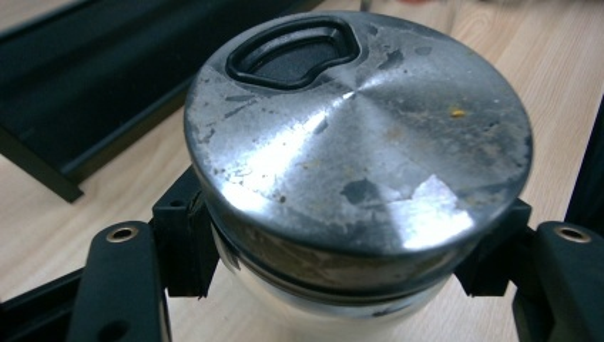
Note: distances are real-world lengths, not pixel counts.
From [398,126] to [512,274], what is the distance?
0.05 metres

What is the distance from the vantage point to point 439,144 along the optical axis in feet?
0.20

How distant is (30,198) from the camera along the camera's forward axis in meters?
0.21

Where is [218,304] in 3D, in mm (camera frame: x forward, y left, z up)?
(164, 44, -71)

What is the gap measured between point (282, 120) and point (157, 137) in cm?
20.7

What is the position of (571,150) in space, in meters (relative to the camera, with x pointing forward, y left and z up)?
(0.231, -0.205, 0.015)

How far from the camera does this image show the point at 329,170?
0.190 ft

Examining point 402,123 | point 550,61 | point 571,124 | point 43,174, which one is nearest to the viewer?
point 402,123

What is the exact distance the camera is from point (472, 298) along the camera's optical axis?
0.17 m

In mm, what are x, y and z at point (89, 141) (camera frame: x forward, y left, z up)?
(227, 157, 22)

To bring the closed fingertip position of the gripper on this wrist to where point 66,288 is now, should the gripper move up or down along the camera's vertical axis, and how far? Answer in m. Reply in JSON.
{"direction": "down", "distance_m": 0.019}

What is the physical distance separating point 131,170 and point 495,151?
228mm

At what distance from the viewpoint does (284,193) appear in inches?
2.20

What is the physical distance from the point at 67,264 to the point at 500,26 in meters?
0.44

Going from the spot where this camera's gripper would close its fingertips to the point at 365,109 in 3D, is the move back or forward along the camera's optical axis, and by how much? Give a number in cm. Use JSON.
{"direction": "back", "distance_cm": 4.6}

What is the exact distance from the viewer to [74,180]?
0.21 m

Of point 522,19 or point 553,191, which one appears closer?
point 553,191

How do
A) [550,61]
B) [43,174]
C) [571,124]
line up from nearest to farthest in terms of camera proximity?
[43,174], [571,124], [550,61]

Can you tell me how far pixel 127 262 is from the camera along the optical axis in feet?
0.21

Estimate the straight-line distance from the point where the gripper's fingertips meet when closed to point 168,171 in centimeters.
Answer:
15.2

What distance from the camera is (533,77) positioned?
28.3 centimetres

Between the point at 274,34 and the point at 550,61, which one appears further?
the point at 550,61

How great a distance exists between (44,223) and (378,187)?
22.9cm

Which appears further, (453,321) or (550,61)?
(550,61)

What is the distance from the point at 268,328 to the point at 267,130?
13.1 cm

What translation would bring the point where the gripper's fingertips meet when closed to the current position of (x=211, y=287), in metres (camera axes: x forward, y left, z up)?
(0.057, 0.060, -0.057)

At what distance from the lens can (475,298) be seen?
0.17m
